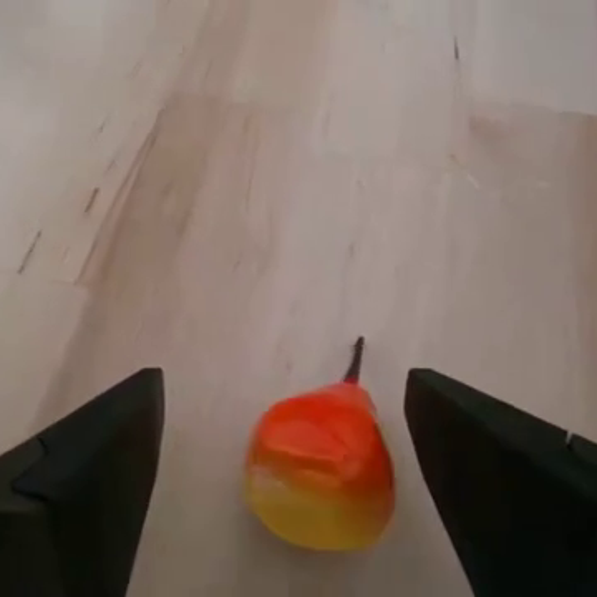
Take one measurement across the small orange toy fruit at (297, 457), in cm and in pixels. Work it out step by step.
True size ≈ 2.7 cm
Edges: (246, 470), (381, 438)
Size in pixels = sqrt((381 - 246)^2 + (470 - 438)^2) = 139 px
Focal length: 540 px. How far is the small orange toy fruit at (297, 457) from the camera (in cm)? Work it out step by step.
Depth = focal length * true size / size in pixels = 540 * 2.7 / 139 = 10.5 cm
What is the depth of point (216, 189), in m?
0.156
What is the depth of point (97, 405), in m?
0.085
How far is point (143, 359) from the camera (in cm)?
13.5
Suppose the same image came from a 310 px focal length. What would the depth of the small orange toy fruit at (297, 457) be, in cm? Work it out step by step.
Depth = focal length * true size / size in pixels = 310 * 2.7 / 139 = 6.0 cm
